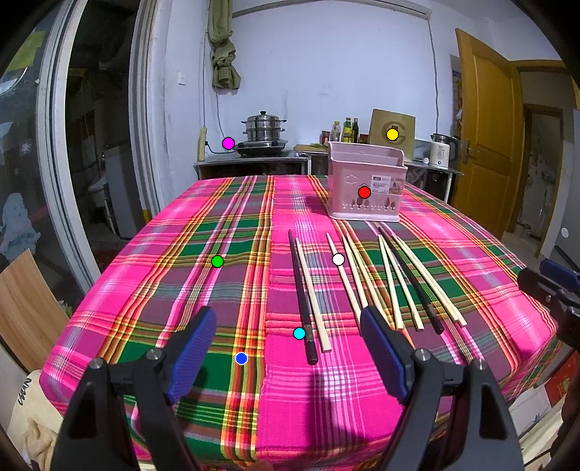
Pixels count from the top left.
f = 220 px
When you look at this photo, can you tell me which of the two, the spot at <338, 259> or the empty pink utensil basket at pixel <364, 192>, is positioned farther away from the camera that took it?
The empty pink utensil basket at pixel <364, 192>.
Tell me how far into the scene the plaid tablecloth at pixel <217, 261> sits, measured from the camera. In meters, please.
About 0.289 metres.
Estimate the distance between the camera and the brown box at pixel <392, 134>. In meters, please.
About 1.121 metres.
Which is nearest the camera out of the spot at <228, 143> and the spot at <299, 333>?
The spot at <299, 333>.
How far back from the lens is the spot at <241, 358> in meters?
About 0.164 metres.
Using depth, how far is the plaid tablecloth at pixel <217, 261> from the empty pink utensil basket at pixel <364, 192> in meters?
About 0.277 metres.
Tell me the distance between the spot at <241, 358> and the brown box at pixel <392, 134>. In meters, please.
About 1.414 metres.
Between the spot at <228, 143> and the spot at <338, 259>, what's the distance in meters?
About 1.743 metres.
